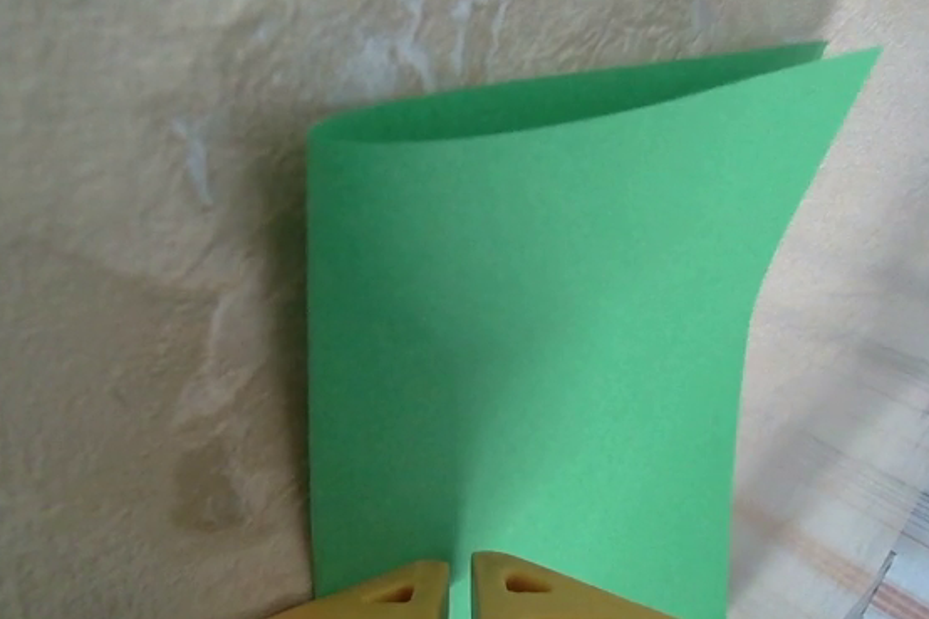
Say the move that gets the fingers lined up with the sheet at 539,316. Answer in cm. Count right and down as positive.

(1.1, -3.9)

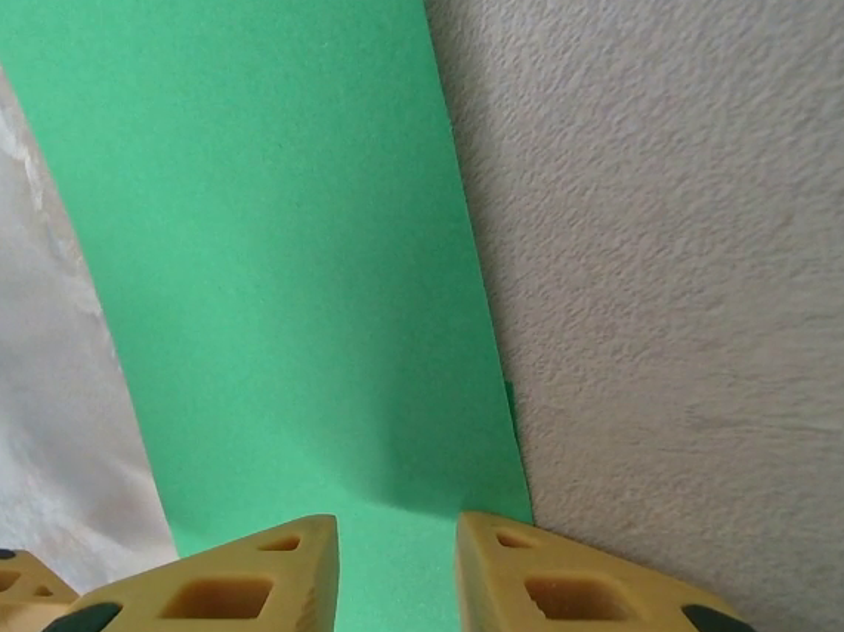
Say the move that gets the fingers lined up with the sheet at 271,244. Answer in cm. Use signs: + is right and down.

(-2.2, -4.2)

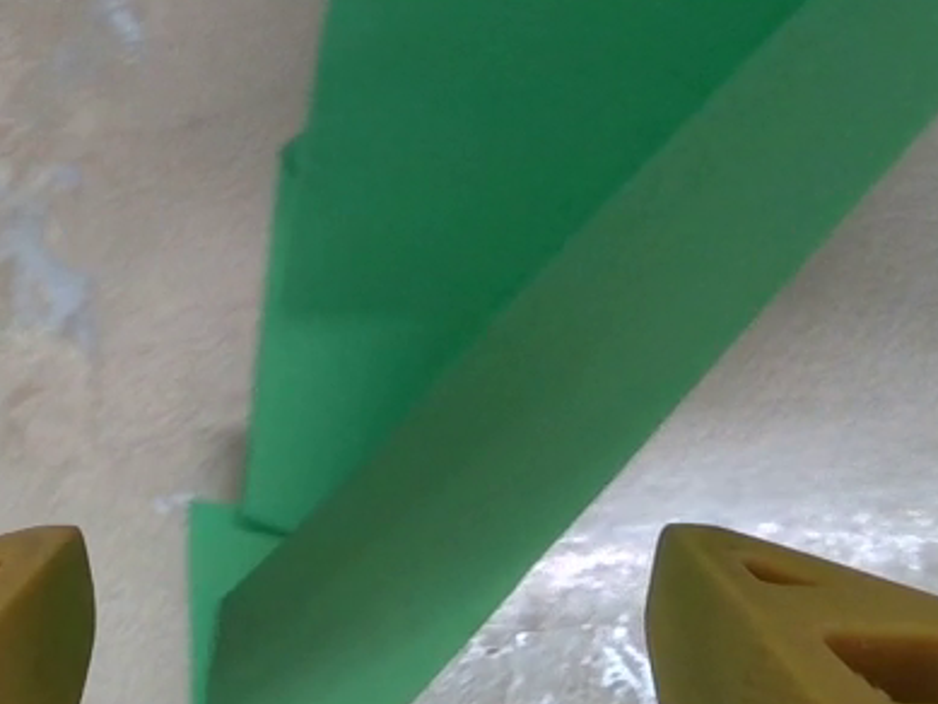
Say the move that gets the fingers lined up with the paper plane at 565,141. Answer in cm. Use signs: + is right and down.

(2.4, -2.8)

